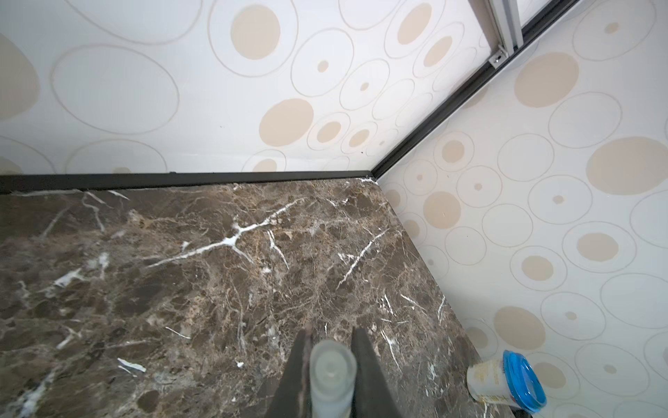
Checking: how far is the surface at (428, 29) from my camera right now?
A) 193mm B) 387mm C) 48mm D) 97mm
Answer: B)
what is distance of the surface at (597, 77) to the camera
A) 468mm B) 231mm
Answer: A)
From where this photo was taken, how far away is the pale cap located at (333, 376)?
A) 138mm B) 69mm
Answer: B)
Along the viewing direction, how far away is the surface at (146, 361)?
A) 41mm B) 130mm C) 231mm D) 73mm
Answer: C)
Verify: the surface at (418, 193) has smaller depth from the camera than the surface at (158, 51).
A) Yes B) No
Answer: B)
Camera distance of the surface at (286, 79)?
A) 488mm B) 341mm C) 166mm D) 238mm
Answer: B)
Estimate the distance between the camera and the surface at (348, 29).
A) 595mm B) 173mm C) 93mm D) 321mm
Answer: D)
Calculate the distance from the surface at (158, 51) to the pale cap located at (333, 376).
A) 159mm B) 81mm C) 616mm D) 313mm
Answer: D)
